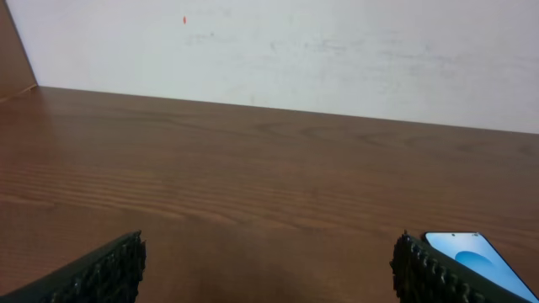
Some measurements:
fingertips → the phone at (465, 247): 311 millimeters
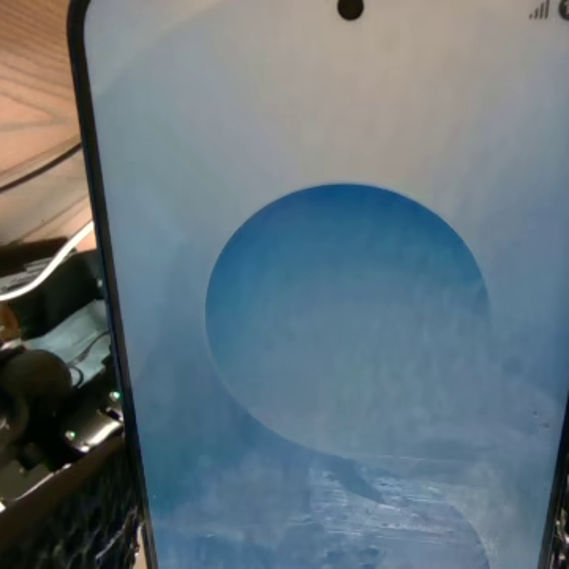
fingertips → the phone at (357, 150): 58 millimeters
